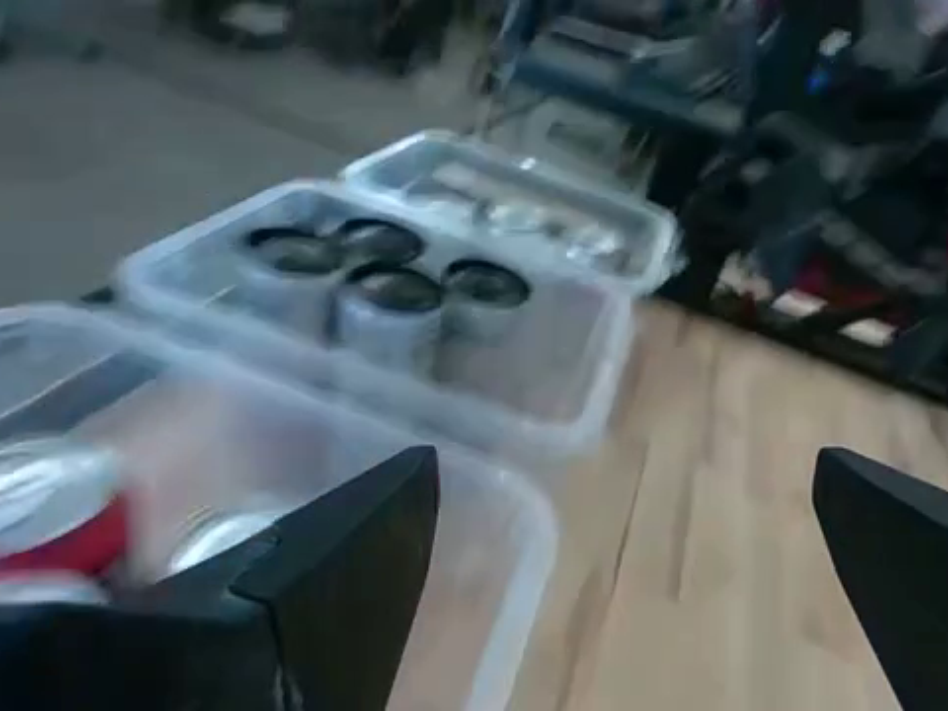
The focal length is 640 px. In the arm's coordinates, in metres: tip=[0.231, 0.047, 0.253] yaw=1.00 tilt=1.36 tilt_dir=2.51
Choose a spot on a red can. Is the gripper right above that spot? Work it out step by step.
Red can: pixel (28, 496)
Going straight down, the gripper lands: below the picture
Offset right in the picture ~ -0.175 m
Offset up in the picture ~ 0.082 m
Picture right, in the arm's axes = (cos(yaw), sin(yaw)) = (cos(1.00), sin(1.00)) = (0.540, 0.841)
Picture up, in the arm's axes = (-sin(yaw), cos(yaw)) = (-0.841, 0.540)
Move = offset right * picture right + offset up * picture up = -0.175 * (0.540, 0.841) + 0.082 * (-0.841, 0.540) = (-0.163, -0.103) m
New position = tip + move = (0.231, 0.047) + (-0.163, -0.103) = (0.068, -0.056) m
Length of the move = sqrt((-0.163)**2 + (-0.103)**2) = 0.193 m
Lined up (within 0.02 m)? 0.193 >= 0.02, so no
